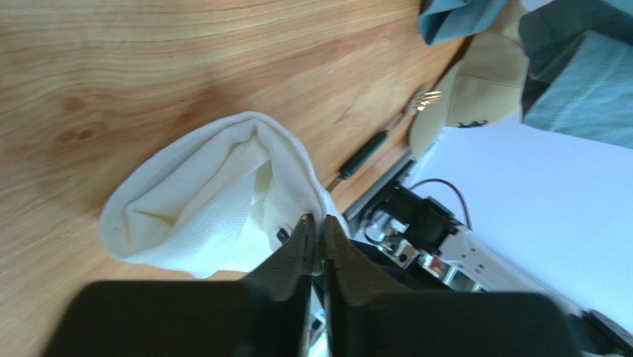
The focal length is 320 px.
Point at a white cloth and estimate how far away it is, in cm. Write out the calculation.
Pixel: (196, 212)
Edge pixels: (108, 250), (310, 161)
Size in pixels = √((310 - 108)² + (250 - 161)²) = 221 px
Actual size ≈ 9.3 cm
Distance = focal length × actual size / size in pixels = 320 × 9.3 / 221 = 13.5 cm
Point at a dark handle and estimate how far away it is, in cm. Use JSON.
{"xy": [354, 163], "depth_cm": 33.9}
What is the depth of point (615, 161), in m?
0.594
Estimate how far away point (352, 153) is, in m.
0.340
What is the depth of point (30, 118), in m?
0.089
